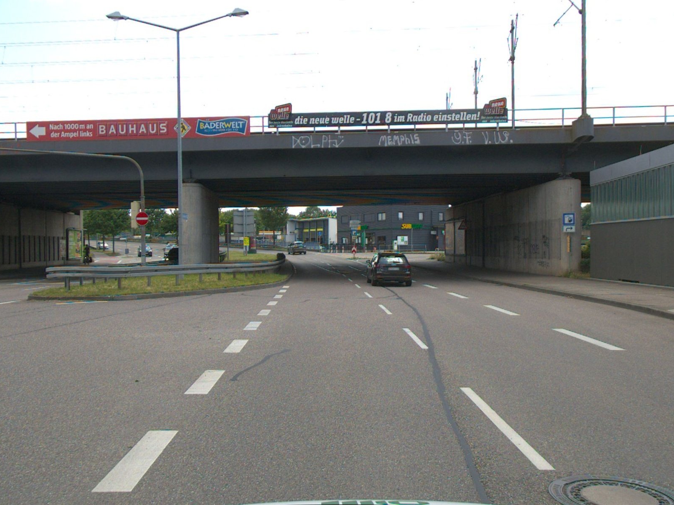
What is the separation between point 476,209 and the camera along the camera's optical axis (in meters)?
50.8

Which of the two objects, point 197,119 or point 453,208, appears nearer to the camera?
point 197,119

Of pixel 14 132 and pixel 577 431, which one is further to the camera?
pixel 14 132

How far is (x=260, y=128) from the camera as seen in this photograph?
34.9 metres

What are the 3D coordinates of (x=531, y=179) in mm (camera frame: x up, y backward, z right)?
(3970, -38727, 11079)

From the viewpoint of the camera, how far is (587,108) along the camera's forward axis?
107 ft

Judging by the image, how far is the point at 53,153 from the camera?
118 feet

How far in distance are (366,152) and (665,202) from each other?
15.8 metres

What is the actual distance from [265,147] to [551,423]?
29861 mm

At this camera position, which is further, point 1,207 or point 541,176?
point 1,207

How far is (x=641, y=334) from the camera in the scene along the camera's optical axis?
42.8ft

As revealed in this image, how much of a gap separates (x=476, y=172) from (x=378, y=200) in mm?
19236

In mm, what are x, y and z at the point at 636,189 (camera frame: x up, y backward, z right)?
(2450, -27537, 12152)

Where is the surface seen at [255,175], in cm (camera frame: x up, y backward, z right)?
(401, -3706, -442)

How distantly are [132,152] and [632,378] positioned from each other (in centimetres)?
3105

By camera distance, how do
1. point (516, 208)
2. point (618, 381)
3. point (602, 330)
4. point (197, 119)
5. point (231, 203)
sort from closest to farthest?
point (618, 381) → point (602, 330) → point (197, 119) → point (516, 208) → point (231, 203)

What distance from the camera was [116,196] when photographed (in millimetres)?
47377

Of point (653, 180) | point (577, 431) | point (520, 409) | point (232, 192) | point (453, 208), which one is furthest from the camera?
point (453, 208)

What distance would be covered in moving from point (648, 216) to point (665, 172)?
1908 millimetres

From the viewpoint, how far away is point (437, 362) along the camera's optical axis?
9.56m

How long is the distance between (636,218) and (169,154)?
74.1ft

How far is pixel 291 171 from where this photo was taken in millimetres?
36868

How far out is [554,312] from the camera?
702 inches
